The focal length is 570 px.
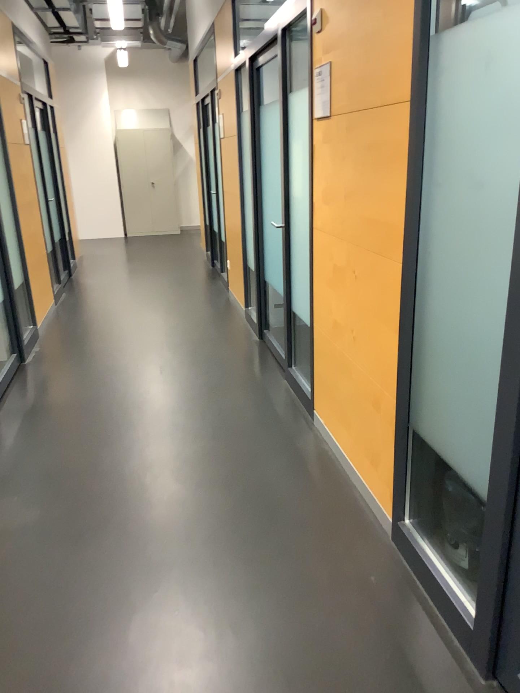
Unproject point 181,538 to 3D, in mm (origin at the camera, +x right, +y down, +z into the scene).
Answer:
(-306, 791, 2271)

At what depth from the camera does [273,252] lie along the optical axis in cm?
412

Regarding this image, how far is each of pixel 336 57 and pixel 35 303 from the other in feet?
11.3

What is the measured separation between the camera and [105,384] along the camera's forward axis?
12.6 ft

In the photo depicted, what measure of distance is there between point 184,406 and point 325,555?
1548 mm

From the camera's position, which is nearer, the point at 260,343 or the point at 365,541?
the point at 365,541

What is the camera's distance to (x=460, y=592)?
1758 mm

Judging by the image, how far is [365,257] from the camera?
222cm

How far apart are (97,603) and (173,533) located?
17.0 inches

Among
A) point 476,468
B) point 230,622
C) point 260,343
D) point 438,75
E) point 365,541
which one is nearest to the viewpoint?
point 476,468

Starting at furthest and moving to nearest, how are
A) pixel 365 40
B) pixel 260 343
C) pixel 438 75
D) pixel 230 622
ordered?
pixel 260 343 > pixel 365 40 > pixel 230 622 > pixel 438 75

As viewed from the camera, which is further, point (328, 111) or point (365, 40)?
point (328, 111)

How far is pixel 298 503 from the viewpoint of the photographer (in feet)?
8.14

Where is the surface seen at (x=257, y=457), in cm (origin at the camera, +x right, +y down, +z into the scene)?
(-1, 59, 287)

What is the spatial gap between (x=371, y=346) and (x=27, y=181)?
3605mm

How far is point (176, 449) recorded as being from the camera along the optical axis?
297 centimetres

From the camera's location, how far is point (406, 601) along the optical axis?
1.91 meters

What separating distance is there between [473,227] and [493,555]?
0.85 metres

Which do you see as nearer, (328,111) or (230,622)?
(230,622)

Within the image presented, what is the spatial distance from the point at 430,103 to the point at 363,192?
0.51m

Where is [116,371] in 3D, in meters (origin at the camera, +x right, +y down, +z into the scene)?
(-1.01, 0.23, 4.07)

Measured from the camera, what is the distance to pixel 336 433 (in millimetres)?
2818

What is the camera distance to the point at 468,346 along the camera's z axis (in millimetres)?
1568
